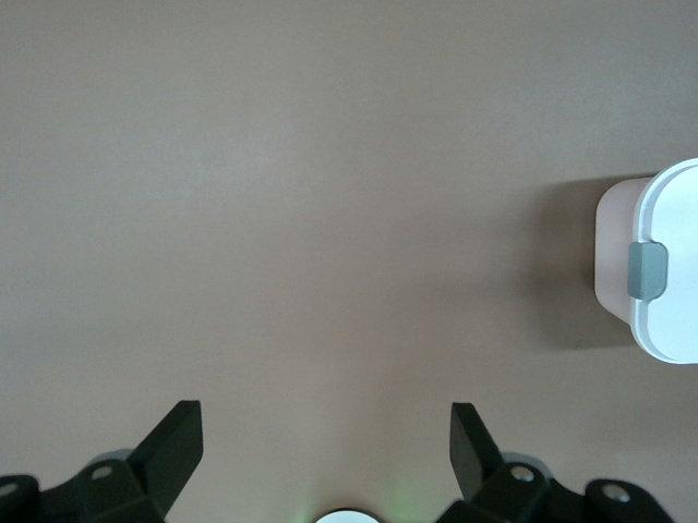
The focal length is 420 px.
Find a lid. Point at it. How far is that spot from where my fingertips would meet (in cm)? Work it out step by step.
Where the fingertips would meet: pixel (325, 425), depth ≈ 16.4 cm
Lid: pixel (662, 267), depth ≈ 46.7 cm
Ahead = object depth - fingertip depth = 46.7 - 16.4 = 30.3 cm
Right of the fingertips ≈ 35.6 cm
Down from the fingertips ≈ -6.1 cm
Distance = sqrt(ahead^2 + right^2 + down^2) = sqrt(30.3^2 + 35.6^2 + (-6.1)^2) = 47.1 cm
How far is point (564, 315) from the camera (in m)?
0.643
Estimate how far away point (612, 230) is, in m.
0.551
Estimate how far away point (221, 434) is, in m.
0.691
